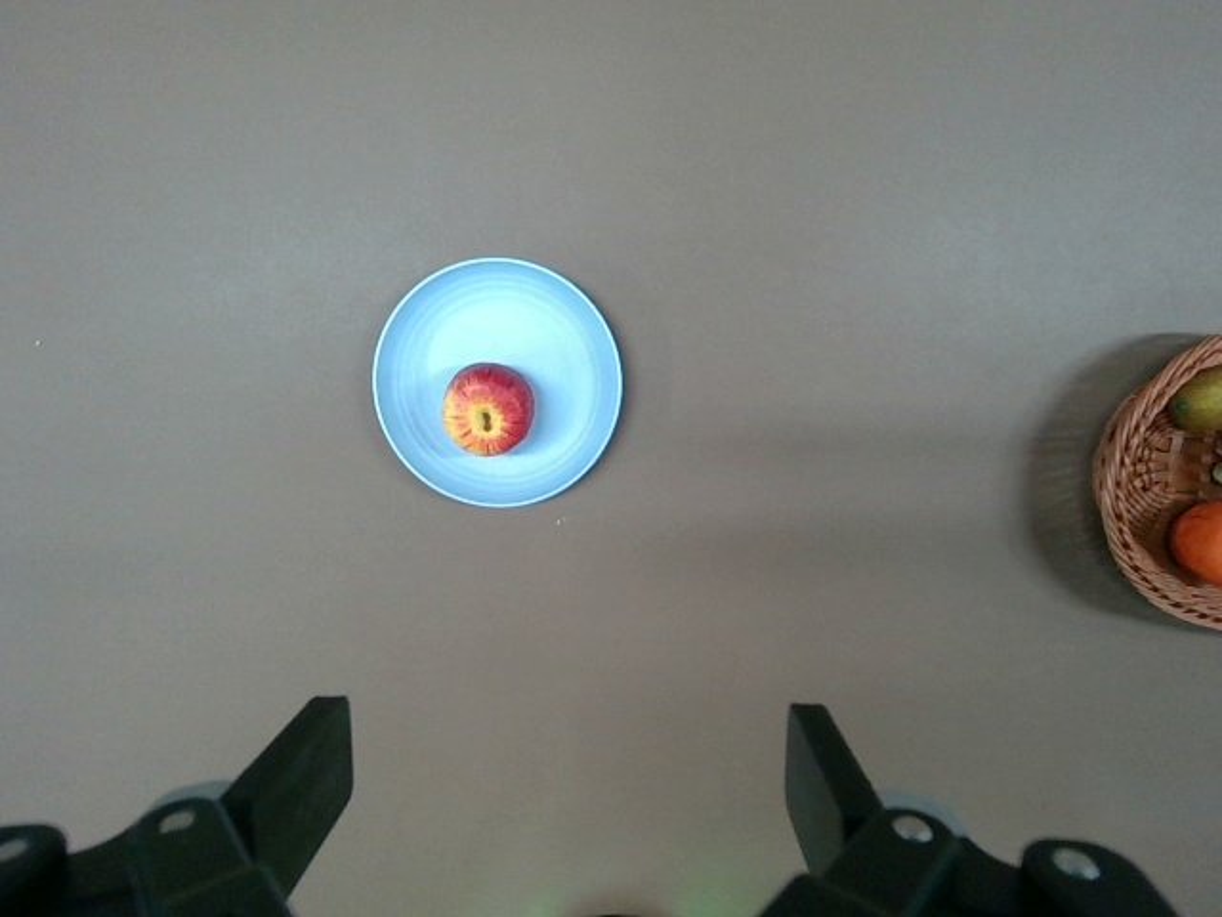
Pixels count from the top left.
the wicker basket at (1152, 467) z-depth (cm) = 62
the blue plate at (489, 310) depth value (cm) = 60
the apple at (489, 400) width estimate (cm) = 7
